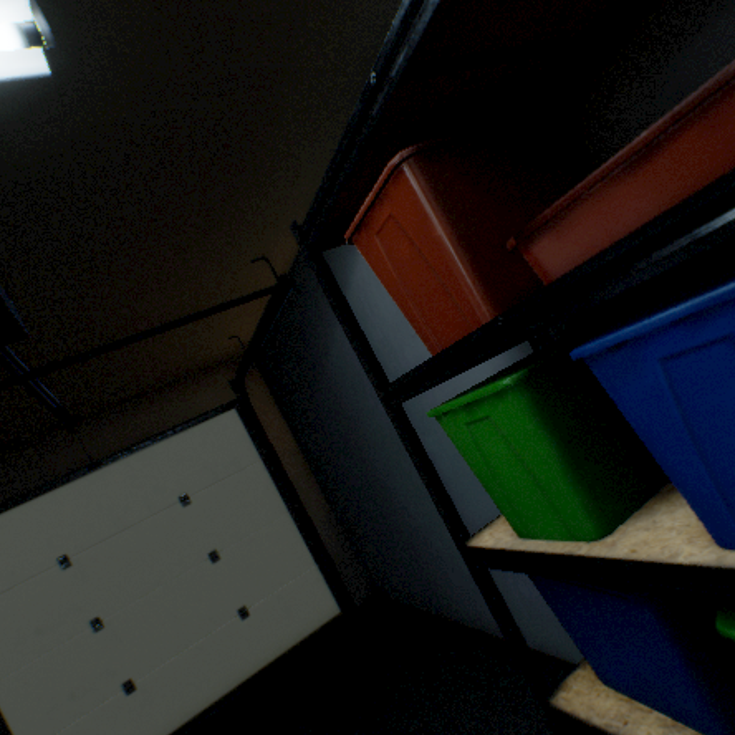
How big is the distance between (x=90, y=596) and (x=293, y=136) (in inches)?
147

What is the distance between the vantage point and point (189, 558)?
14.3 ft

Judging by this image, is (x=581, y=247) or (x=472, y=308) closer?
(x=581, y=247)

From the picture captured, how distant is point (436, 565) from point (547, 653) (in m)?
0.90

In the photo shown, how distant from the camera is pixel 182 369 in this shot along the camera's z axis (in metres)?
4.38

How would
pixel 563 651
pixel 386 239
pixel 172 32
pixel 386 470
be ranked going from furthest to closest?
pixel 386 470
pixel 563 651
pixel 172 32
pixel 386 239

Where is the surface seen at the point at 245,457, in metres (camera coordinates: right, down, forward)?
(-1.03, 0.79, 4.69)

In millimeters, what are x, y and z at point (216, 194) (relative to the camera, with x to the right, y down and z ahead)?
(-563, -653, 2099)

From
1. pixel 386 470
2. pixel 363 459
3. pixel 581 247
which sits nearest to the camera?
pixel 581 247

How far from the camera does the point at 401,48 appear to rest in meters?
0.85

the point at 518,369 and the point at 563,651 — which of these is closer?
the point at 518,369

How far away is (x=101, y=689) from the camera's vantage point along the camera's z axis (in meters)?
3.95

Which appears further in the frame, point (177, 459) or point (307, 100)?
point (177, 459)

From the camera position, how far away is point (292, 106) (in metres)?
1.80

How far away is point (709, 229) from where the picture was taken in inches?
21.4

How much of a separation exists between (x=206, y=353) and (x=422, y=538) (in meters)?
2.20

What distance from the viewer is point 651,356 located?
684 millimetres

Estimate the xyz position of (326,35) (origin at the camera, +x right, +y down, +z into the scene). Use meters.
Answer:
(-0.11, -0.94, 1.56)

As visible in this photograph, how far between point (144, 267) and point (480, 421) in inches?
72.5

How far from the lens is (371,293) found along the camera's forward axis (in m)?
2.56

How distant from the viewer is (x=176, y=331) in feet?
11.2

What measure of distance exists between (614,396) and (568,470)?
10.2 inches

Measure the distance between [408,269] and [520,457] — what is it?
0.47m
